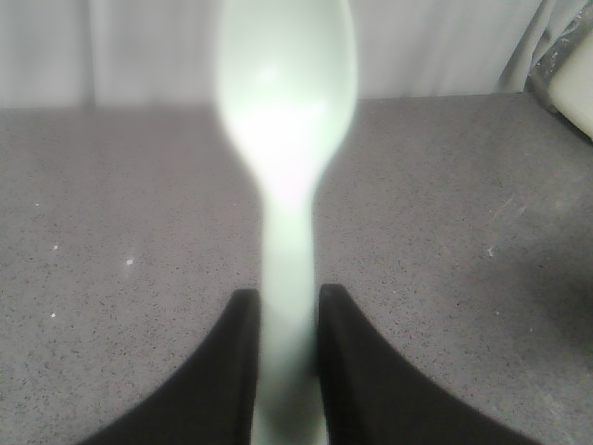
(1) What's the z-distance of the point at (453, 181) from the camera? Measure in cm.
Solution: Estimated at 67.6 cm.
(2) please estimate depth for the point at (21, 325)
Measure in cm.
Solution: The camera is 40.7 cm from the point at (21, 325).
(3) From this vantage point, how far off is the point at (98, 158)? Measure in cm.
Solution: Somewhere near 55.2 cm.
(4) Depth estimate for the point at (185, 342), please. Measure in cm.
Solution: The camera is 42.7 cm from the point at (185, 342).
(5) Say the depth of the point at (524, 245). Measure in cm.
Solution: Looks like 61.5 cm.
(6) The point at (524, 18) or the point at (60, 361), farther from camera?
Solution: The point at (524, 18), by depth.
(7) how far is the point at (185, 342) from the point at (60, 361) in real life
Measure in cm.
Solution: Approximately 10.6 cm.
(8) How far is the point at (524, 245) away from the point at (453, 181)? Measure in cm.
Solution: About 13.2 cm.
